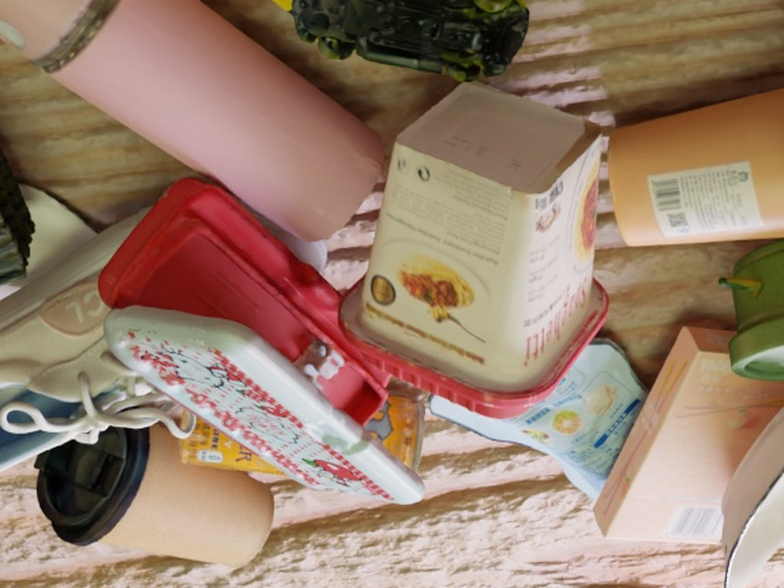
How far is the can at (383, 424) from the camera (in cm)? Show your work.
Edge pixels: (178, 442), (423, 430)
Real size across the line of sight ≈ 15.2 cm
Apparent size = sqrt((423 - 178)^2 + (442 - 430)^2) = 245 px
Focal length ≈ 1250 px
Depth = focal length * real size / apparent size = 1250 * 15.2 / 245 = 77.6 cm
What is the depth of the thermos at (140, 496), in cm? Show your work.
Edge pixels: (36, 476), (273, 509)
Real size across the line of sight ≈ 15.5 cm
Apparent size = sqrt((273 - 36)^2 + (509 - 476)^2) = 239 px
Depth = focal length * real size / apparent size = 1250 * 15.5 / 239 = 81.1 cm
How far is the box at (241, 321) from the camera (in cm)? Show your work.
Edge pixels: (121, 245), (422, 497)
Real size across the line of sight ≈ 19.1 cm
Apparent size = sqrt((422 - 121)^2 + (497 - 245)^2) = 393 px
Depth = focal length * real size / apparent size = 1250 * 19.1 / 393 = 60.8 cm
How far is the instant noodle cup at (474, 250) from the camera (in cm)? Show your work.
Edge pixels: (540, 103), (446, 399)
Real size across the line of sight ≈ 15.0 cm
Apparent size = sqrt((540 - 446)^2 + (399 - 103)^2) = 311 px
Depth = focal length * real size / apparent size = 1250 * 15.0 / 311 = 60.3 cm
